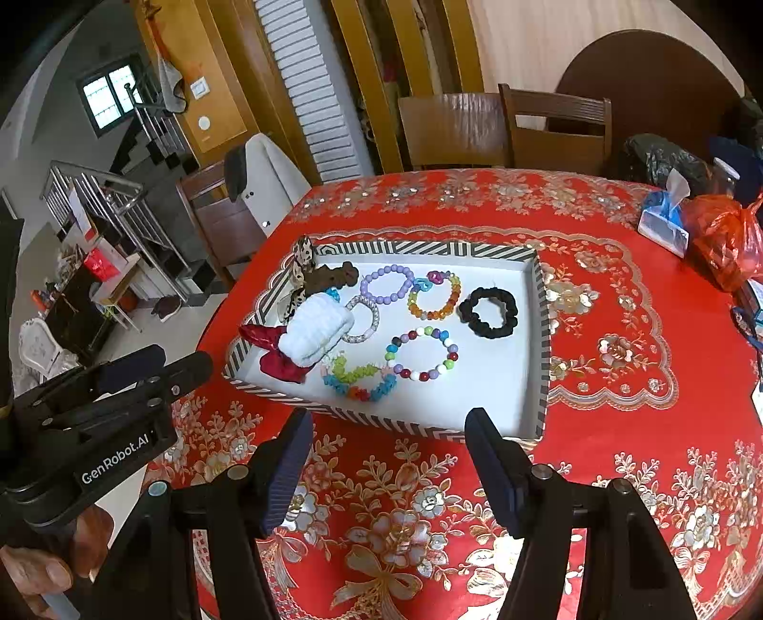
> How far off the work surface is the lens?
10.0 inches.
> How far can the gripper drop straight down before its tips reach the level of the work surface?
5.2 inches.
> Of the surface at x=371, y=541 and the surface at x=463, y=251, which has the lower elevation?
The surface at x=371, y=541.
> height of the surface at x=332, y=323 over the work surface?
1.3 inches.
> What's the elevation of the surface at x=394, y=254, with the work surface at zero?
0.7 inches.
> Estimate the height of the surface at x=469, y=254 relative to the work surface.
0.9 inches.
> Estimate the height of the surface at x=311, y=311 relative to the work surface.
1.9 inches.
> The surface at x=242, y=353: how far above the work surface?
1.0 inches.
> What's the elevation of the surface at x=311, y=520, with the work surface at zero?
0.0 inches.
